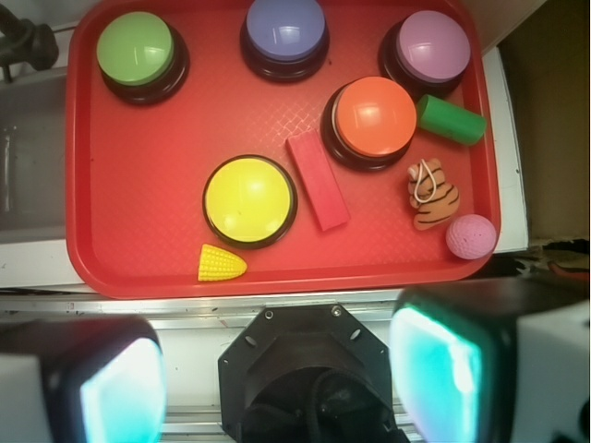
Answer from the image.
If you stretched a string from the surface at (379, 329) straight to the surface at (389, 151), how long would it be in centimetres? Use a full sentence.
The vector from the surface at (379, 329) to the surface at (389, 151) has a length of 16.8 centimeters.

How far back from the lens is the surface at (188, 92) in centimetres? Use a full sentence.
Seen from the camera, the surface at (188, 92) lies at a depth of 30.2 centimeters.

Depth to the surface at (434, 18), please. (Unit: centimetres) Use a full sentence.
The picture puts the surface at (434, 18) at a depth of 26.7 centimeters.

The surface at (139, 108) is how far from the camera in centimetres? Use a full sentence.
The range from the camera to the surface at (139, 108) is 30.3 centimeters.

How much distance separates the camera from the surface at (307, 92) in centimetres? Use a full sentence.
The camera is separated from the surface at (307, 92) by 30.1 centimeters.

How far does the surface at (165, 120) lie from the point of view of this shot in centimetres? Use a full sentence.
The depth of the surface at (165, 120) is 30.2 centimeters.

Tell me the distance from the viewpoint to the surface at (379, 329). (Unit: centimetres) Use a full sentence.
Measured from the camera, the surface at (379, 329) is 29.3 centimeters away.

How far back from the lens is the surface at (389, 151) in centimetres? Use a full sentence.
The picture puts the surface at (389, 151) at a depth of 26.5 centimeters.

